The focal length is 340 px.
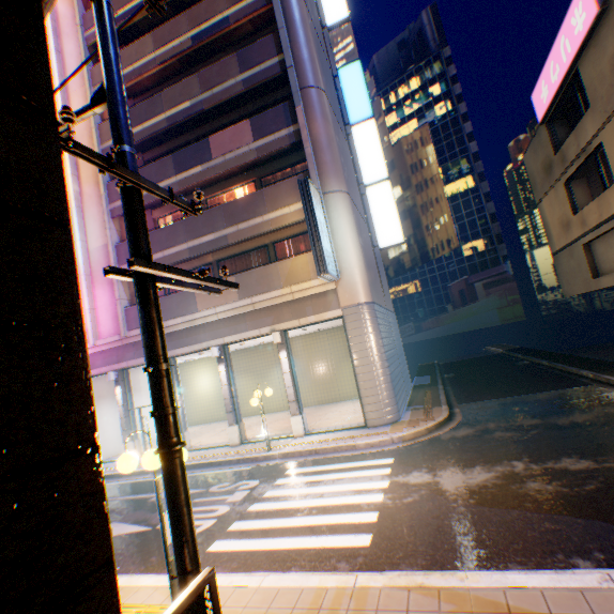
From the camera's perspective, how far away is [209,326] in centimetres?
1486

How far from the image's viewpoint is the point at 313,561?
533 centimetres

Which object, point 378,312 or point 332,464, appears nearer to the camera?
point 332,464

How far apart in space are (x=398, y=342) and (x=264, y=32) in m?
16.5

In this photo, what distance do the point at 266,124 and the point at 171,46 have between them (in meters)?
6.77

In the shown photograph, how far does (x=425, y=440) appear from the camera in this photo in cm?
1017

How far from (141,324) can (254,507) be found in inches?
252

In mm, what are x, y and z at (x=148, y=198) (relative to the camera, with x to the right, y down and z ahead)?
(-7329, -5015, 16208)

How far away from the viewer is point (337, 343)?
2051cm

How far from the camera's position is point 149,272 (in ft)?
11.3

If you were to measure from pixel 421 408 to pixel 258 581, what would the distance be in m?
10.4

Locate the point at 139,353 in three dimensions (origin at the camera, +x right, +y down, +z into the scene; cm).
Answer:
(-773, 217, 1604)

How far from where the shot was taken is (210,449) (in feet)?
47.3

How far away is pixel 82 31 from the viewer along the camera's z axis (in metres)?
18.3

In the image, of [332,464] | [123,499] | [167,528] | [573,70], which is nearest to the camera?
[167,528]

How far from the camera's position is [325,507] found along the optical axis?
280 inches

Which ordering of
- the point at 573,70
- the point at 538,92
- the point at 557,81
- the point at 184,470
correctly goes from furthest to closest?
the point at 538,92
the point at 557,81
the point at 573,70
the point at 184,470

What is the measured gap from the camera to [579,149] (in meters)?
13.6

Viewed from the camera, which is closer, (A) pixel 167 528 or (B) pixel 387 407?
(A) pixel 167 528

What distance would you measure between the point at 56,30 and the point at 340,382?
2482 centimetres

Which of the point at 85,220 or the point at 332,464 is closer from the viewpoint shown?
the point at 332,464

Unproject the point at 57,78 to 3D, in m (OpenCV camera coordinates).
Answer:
(-13.04, -11.94, 18.62)

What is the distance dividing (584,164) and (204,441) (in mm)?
20679
